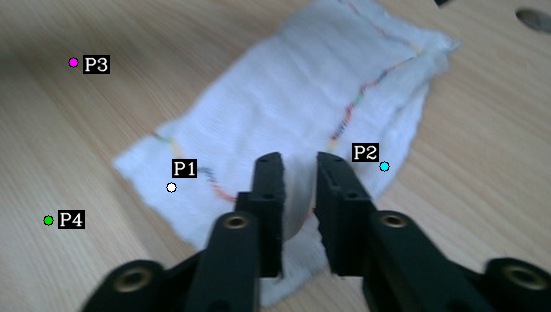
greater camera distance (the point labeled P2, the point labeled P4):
The point labeled P2
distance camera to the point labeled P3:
21.4 centimeters
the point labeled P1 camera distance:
16.4 centimeters
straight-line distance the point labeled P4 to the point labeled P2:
20.0 centimeters
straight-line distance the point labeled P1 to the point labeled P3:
13.9 centimeters
